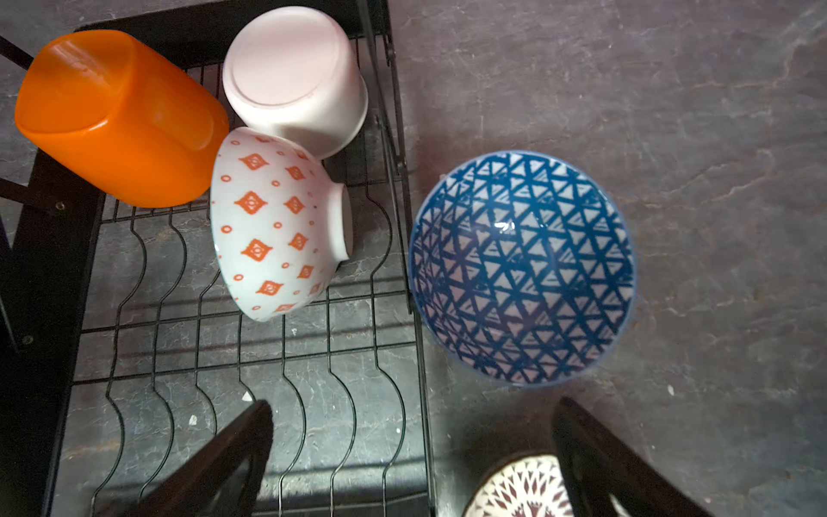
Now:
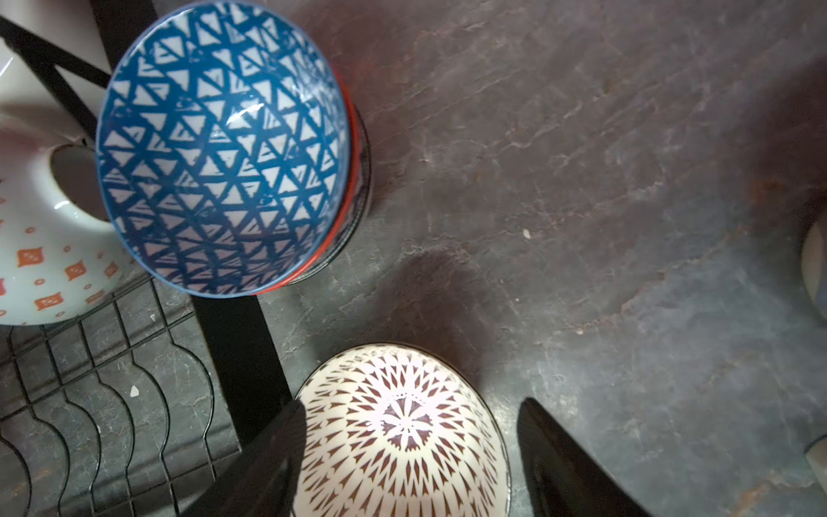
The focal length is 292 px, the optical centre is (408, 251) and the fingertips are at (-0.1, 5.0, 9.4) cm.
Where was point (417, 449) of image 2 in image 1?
out of view
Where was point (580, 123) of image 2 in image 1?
[730, 315]
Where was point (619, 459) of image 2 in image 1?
out of view
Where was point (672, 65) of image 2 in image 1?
[811, 299]
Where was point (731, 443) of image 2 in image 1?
out of view
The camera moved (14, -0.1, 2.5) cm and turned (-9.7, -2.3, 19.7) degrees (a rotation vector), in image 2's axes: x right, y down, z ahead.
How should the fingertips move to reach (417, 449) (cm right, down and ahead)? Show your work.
Match in image 1: out of view, so can't triangulate
Depth ≈ 18.0 cm
Right of the camera ≈ 0.5 cm
Down from the camera ≈ 11.5 cm
From the fingertips = (right, down, depth) − fingertips = (0.5, 11.5, 18.0) − (-0.1, 5.0, 9.4) = (0.6, 6.5, 8.6) cm
If I closed now, would that point be between the fingertips? no
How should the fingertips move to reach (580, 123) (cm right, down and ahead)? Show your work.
Match in image 1: (730, 315)
Lens distortion: small
With the camera's turn undone = (730, 315) rotated by (9.7, 2.3, -19.7) degrees = (755, 148)
Parallax in x = 755 − 580 = 175 px
Pixels from centre = 755 − 408 = 347 px
Depth = (focal length × move right − pixels from centre × move ahead) ÷ parallax = (292 × 14 − 347 × 2.5) ÷ 175 = (4088 − 867.5) ÷ 175 = 3220.5 ÷ 175 = 18.4 cm
Right of the camera ≈ 10.9 cm
Down from the camera ≈ -7.5 cm
From the fingertips = (right, down, depth) − fingertips = (10.9, -7.5, 18.4) − (-0.1, 5.0, 9.4) = (11.0, -12.5, 9.0) cm
If I closed now, would that point be between the fingertips? no
